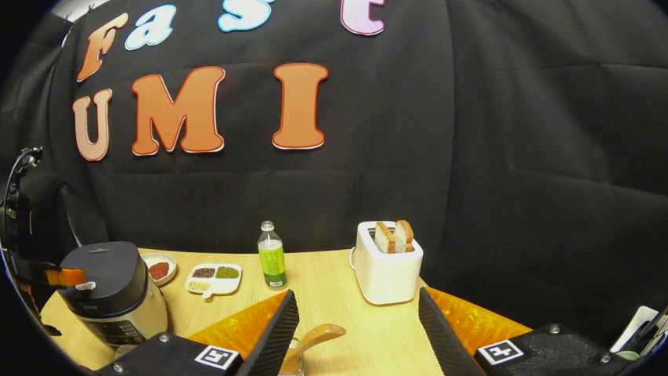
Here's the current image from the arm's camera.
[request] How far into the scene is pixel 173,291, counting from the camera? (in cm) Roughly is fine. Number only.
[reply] 50
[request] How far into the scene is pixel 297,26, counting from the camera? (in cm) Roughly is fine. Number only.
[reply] 63
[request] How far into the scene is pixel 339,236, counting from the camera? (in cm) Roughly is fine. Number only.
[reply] 84
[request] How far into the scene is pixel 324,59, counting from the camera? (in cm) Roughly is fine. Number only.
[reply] 67
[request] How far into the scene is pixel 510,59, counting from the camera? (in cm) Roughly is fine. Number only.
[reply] 54
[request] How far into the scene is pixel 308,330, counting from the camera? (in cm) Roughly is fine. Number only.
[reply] 41
